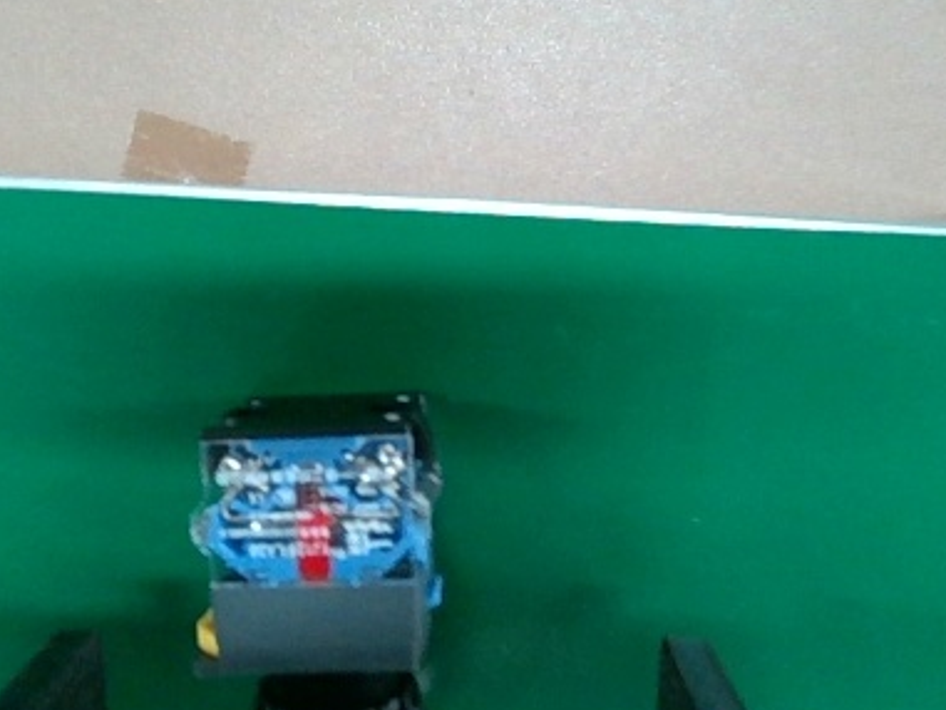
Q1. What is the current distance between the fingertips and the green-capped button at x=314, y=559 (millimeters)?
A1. I'd put it at 37 millimeters.

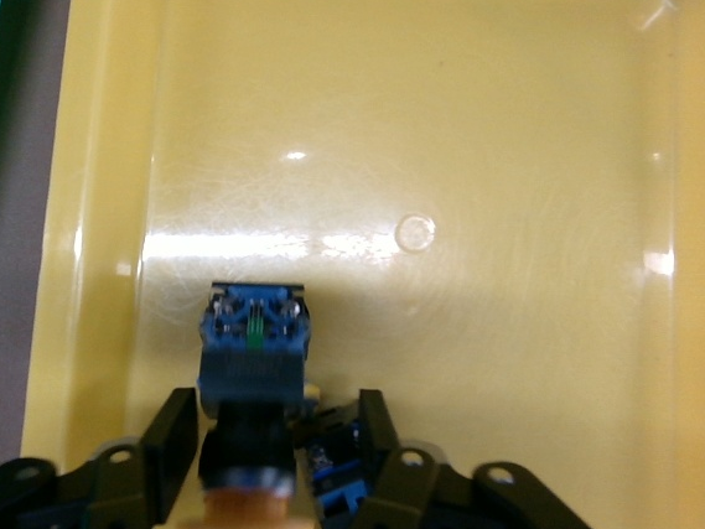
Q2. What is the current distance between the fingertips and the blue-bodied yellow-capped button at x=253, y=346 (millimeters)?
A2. I'd put it at 33 millimeters.

